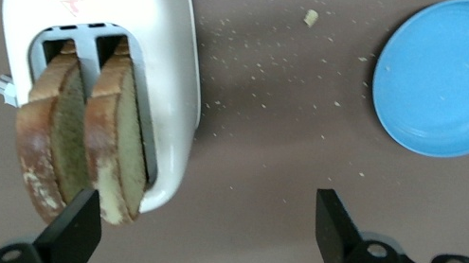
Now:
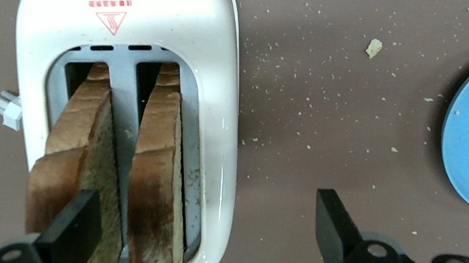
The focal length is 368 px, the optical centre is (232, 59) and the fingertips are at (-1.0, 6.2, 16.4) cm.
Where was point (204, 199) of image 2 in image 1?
[155, 137]
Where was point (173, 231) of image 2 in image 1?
[119, 147]
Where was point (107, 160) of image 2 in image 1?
[79, 111]
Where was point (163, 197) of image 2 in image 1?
[108, 122]
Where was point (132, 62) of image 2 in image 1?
[92, 37]
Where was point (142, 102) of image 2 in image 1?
[101, 66]
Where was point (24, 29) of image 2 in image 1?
[8, 18]
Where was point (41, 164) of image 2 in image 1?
[24, 106]
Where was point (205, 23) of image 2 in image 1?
[144, 4]
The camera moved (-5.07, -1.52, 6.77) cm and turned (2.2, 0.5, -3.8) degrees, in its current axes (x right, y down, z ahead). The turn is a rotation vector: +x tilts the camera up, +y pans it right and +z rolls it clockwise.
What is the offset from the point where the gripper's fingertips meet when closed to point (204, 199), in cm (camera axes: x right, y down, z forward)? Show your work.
Same point in image 1: (155, 137)
Lens distortion: small
Without the rotation = (155, 137) rotated by (-2.2, -0.5, 3.8) degrees = (145, 147)
Parallax in x = 145 − 204 = -59 px
Pixels from centre = 145 − 232 = -87 px
Depth = (focal length × move right − pixels from centre × move ahead) / parallax = (368 × (-5.07) − (-87) × 6.77) / (-59) = (-1865.76 − (-588.99)) / (-59) = -1276.77 / (-59) = 21.6 cm
Right of the camera = (x − centre x) × depth / focal length = (204 − 232) × 21.6 / 368 = -1.6 cm
Down from the camera = (y − centre y) × depth / focal length = (199 − 59) × 21.6 / 368 = 8.2 cm
Offset = (right, down, depth) − fingertips = (-1.6, 8.2, 21.6) − (-1.0, 6.2, 16.4) = (-0.6, 2.0, 5.2) cm
If I closed now, would that point be between the fingertips? no
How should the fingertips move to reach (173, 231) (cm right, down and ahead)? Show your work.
Same point in image 1: (119, 147)
Lens distortion: small
Without the rotation = (119, 147) rotated by (-2.2, -0.5, 3.8) degrees = (108, 154)
Parallax in y = 154 − 231 = -77 px
Pixels from centre = 154 − 59 = 95 px
Depth = (focal length × move down − pixels from centre × move ahead) / parallax = (368 × (-1.52) − 95 × 6.77) / (-77) = (-559.36 − 643.15) / (-77) = -1202.51 / (-77) = 15.6 cm
Right of the camera = (x − centre x) × depth / focal length = (173 − 232) × 15.6 / 368 = -2.5 cm
Down from the camera = (y − centre y) × depth / focal length = (231 − 59) × 15.6 / 368 = 7.3 cm
Offset = (right, down, depth) − fingertips = (-2.5, 7.3, 15.6) − (-1.0, 6.2, 16.4) = (-1.5, 1.1, -0.8) cm
If I closed now, would that point be between the fingertips? maybe
